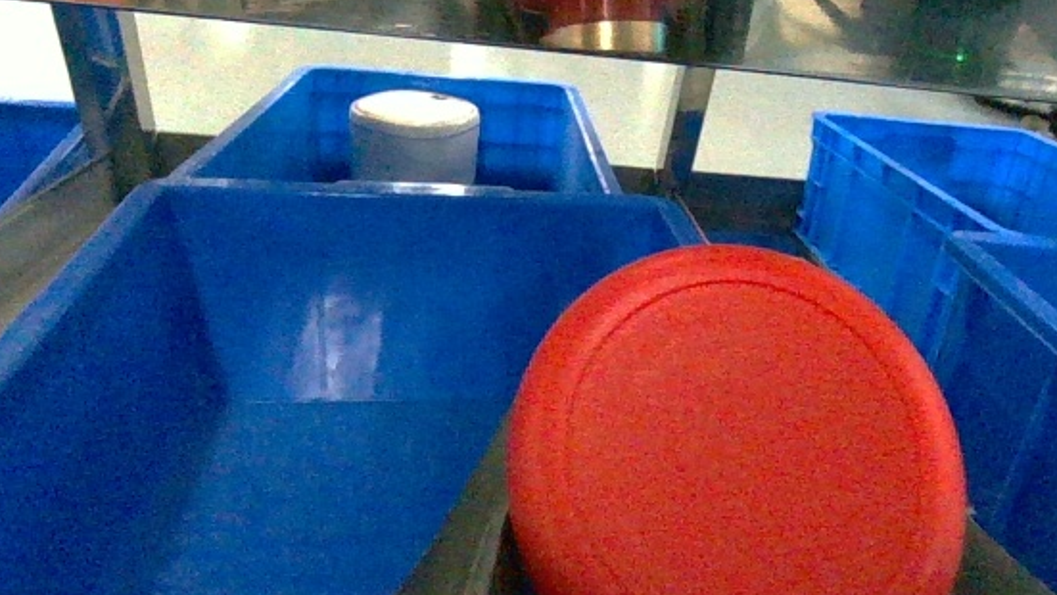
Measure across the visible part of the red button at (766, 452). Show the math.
Physical size ≈ 3.8 cm
Opposite edges: (507, 452), (960, 452)
Size in pixels = 960 − 507 = 453 px
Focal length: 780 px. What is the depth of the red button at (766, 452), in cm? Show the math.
Depth = focal length × physical size ÷ size in pixels = 780 × 3.8 ÷ 453 = 6.5 cm
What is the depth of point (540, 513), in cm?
6.3
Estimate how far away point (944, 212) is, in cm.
70.7
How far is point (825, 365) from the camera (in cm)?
6.6
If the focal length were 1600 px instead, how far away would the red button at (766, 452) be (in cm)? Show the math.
Depth = focal length × physical size ÷ size in pixels = 1600 × 3.8 ÷ 453 = 13.4 cm
